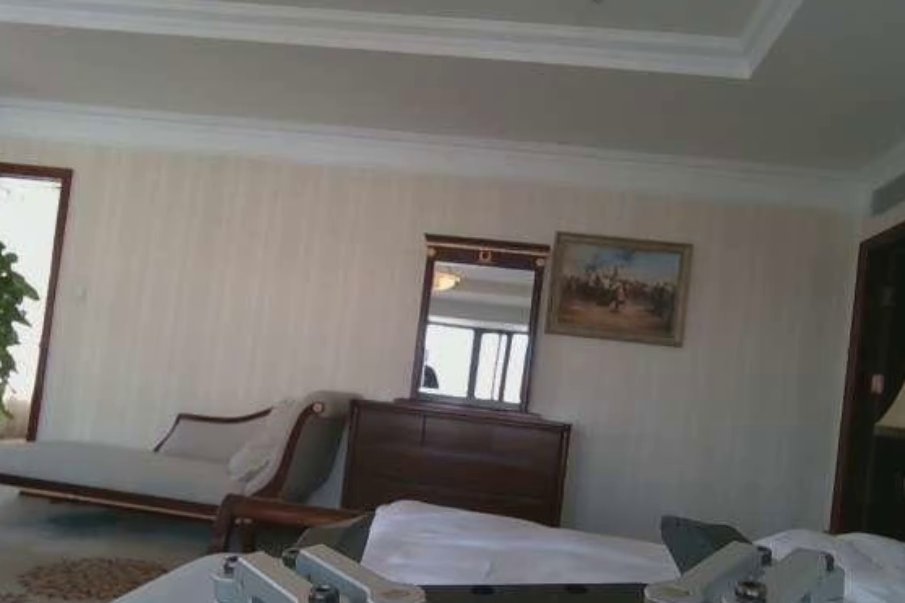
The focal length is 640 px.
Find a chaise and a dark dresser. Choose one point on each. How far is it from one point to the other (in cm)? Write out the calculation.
Chaise: pixel (275, 454), depth ≈ 314.0 cm
Dark dresser: pixel (449, 455), depth ≈ 330.2 cm
Difference in the image plane ≈ 84.7 cm
Depth difference = 330.2 − 314.0 = 16.2 cm
Straight-line distance = √(difference in the image plane² + depth difference²) = √(84.7² + 16.2²) = 86.2 cm
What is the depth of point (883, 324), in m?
3.44
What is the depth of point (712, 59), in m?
2.76
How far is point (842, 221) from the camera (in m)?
3.65
